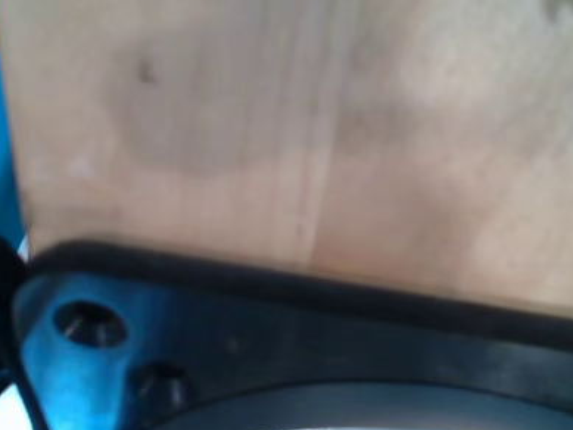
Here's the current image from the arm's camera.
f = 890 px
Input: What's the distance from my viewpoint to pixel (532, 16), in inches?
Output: about 4 inches
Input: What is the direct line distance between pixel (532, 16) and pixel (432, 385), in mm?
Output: about 56 millimetres
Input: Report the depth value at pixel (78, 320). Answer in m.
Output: about 0.14 metres
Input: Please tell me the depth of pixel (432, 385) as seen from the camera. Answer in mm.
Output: about 133 millimetres
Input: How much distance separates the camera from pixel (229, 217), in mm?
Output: about 132 millimetres
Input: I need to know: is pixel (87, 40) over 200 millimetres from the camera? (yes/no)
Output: no
